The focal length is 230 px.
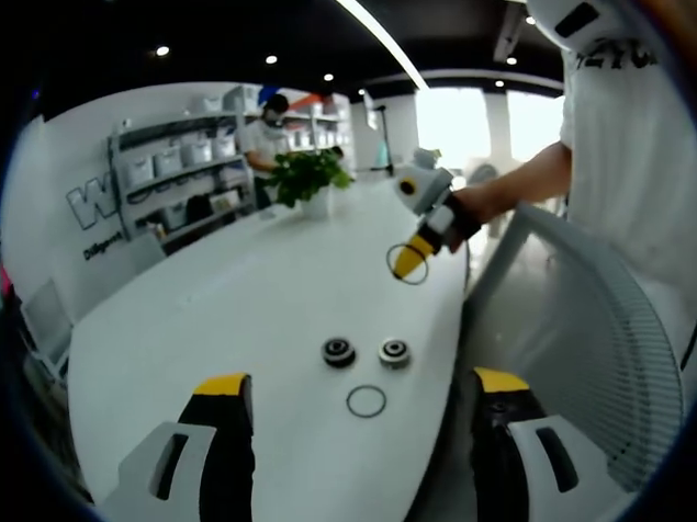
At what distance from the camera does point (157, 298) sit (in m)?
0.519

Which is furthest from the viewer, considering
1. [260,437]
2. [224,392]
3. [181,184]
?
[181,184]

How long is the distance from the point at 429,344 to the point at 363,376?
0.332 feet

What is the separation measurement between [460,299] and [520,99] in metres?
5.570

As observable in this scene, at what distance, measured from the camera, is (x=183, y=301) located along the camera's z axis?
0.490 m

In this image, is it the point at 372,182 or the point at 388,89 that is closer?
the point at 372,182

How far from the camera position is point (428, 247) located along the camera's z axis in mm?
243

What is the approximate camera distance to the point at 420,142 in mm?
4557

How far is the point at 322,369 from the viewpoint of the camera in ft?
0.925

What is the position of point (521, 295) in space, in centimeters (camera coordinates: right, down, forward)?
(21.5, 4.2, 23.0)

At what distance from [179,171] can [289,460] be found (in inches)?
90.46

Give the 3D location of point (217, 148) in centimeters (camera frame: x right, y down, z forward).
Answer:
(-134.1, -115.5, 191.9)

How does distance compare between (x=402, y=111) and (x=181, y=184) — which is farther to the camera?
(x=402, y=111)

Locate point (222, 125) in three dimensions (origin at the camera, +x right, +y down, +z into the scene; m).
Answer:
(-1.570, -1.681, 2.225)

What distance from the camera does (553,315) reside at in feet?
0.514

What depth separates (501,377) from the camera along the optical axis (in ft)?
0.273

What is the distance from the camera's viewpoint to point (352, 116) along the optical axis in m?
4.730

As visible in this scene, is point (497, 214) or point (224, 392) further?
point (497, 214)

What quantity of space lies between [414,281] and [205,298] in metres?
0.481

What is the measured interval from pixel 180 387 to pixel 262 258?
45.9 cm

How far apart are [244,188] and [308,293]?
2867 mm

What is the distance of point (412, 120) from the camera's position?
4.447 m

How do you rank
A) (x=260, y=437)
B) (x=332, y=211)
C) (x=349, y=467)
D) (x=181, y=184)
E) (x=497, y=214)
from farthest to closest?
(x=181, y=184), (x=332, y=211), (x=497, y=214), (x=260, y=437), (x=349, y=467)
